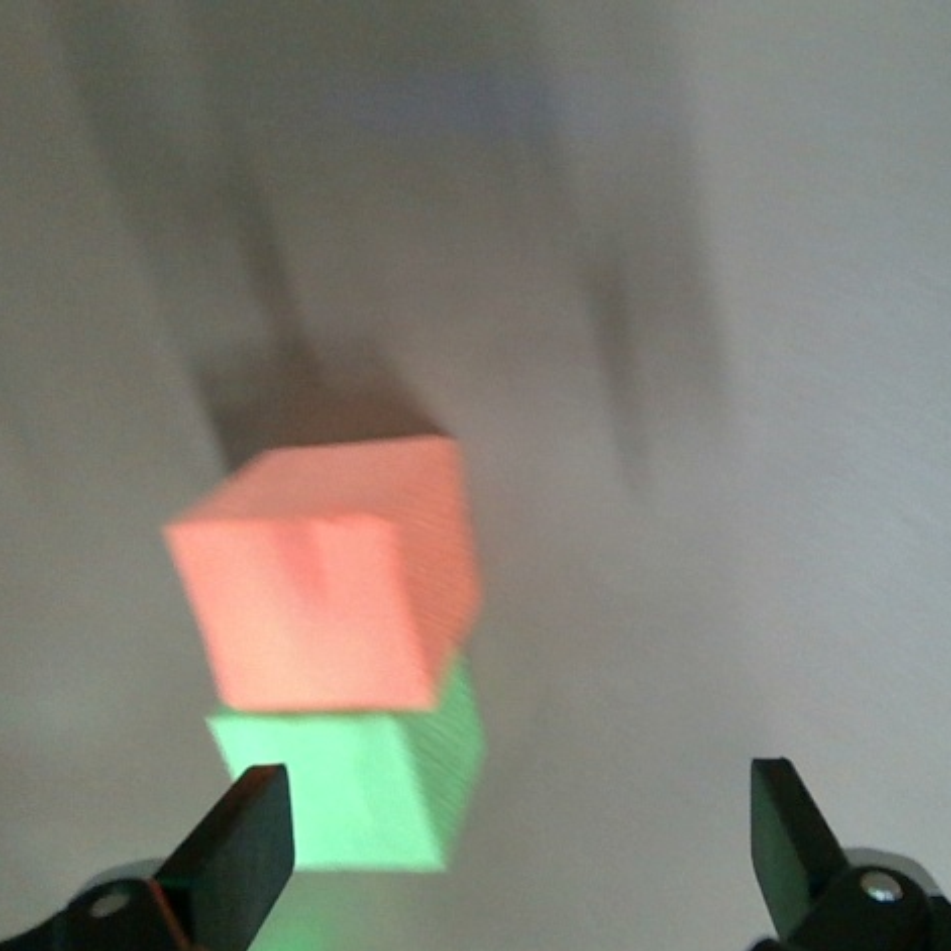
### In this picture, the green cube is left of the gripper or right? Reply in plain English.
My answer: left.

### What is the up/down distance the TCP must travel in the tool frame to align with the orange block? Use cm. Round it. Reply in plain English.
The orange block is 4 cm up.

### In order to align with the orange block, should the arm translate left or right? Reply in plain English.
For the orange block, it's left.

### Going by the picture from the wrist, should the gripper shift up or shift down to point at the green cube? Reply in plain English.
It has to go down to point at the green cube.

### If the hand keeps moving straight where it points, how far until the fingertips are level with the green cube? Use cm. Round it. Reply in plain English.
6 cm ahead.

